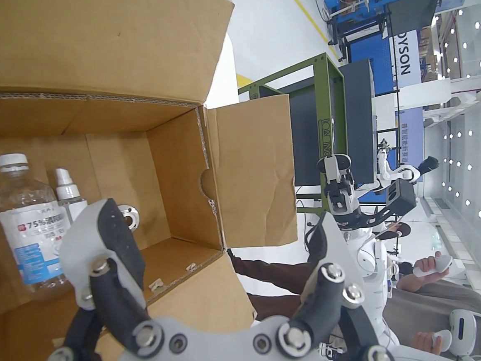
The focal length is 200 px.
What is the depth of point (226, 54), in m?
0.57
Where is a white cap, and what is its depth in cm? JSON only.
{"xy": [66, 190], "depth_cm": 27.0}
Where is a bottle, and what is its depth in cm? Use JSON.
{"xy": [32, 218], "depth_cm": 21.5}
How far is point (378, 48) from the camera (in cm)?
361.0
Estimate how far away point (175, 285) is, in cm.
25.9
